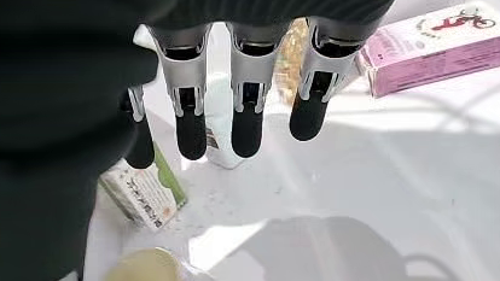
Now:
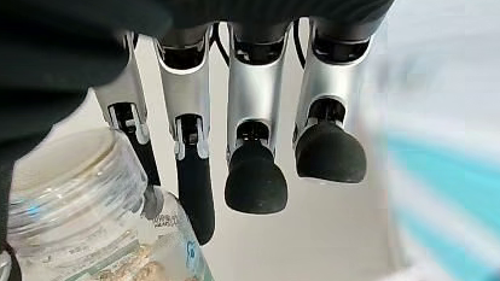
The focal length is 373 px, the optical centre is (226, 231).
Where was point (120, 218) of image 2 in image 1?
moved
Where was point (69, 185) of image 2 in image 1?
moved
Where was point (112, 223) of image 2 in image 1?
moved
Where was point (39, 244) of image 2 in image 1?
moved
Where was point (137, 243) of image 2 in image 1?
moved
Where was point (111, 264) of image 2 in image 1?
moved
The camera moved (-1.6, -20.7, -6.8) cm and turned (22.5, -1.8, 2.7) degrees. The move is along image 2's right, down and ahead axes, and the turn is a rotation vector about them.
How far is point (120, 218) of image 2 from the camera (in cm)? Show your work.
In image 1: it moved, so can't triangulate
Estimated depth ~ 8.5 cm
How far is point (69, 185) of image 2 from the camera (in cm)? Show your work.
In image 1: it moved, so can't triangulate
Estimated depth ~ 7.8 cm
